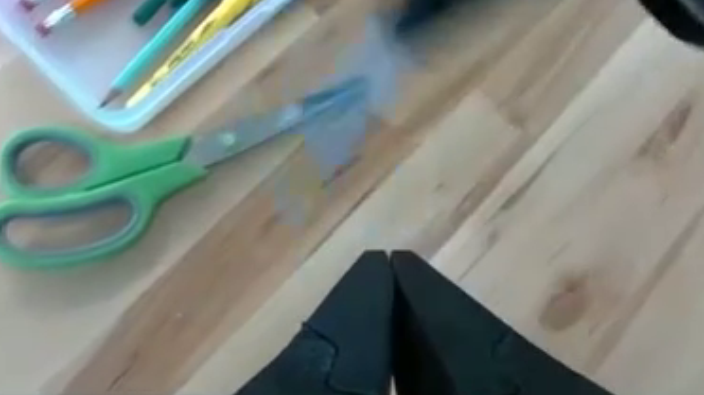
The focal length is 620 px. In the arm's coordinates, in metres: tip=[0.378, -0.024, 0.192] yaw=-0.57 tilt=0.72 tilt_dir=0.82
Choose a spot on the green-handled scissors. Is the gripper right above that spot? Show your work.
Green-handled scissors: at (89, 191)
Where the gripper would land: (297, 358)
Gap right in the image ≈ -0.099 m
Gap up in the image ≈ 0.071 m
Image right, in the arm's axes = (cos(yaw), sin(yaw)) = (cos(-0.57), sin(-0.57)) = (0.842, -0.540)
Image up, in the arm's axes = (-sin(yaw), cos(yaw)) = (0.540, 0.842)
Move = gap right × image right + gap up × image up = -0.099 × (0.842, -0.540) + 0.071 × (0.540, 0.842) = (-0.045, 0.113) m
New position = tip + move = (0.378, -0.024) + (-0.045, 0.113) = (0.333, 0.089) m
Distance to move = √((-0.045)² + 0.113²) = 0.122 m
Lined up (within 0.02 m)? 0.122 ≥ 0.02, so no
